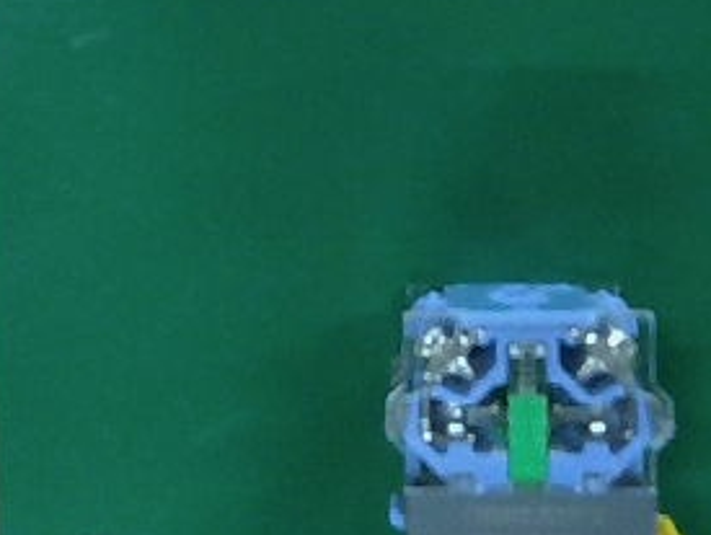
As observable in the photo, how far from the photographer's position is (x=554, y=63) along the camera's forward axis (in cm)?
16.9

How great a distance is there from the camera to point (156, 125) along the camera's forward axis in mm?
174

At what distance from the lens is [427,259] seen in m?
0.175

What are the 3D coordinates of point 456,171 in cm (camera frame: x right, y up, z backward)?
(1.5, 1.4, -17.3)

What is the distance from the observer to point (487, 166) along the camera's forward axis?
172 mm

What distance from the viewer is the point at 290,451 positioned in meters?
0.181

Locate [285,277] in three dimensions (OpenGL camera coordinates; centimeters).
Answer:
(-1.0, -0.1, -17.7)

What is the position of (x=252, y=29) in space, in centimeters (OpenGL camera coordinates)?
(-1.5, 3.4, -17.1)

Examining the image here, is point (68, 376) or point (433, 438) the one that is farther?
point (68, 376)

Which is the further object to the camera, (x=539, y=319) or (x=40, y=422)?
(x=40, y=422)

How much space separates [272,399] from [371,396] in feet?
0.047

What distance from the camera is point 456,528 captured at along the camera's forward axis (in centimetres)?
15.6

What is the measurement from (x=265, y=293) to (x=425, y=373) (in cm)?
3.1

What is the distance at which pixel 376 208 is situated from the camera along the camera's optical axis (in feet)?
0.572

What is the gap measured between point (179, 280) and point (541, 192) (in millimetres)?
54

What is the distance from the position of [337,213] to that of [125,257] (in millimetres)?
32

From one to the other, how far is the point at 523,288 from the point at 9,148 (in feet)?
0.253

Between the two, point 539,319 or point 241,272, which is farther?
point 241,272

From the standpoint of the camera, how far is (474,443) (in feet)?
0.511

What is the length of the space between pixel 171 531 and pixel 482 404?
5.5 centimetres

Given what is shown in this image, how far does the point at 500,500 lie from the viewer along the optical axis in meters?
0.155
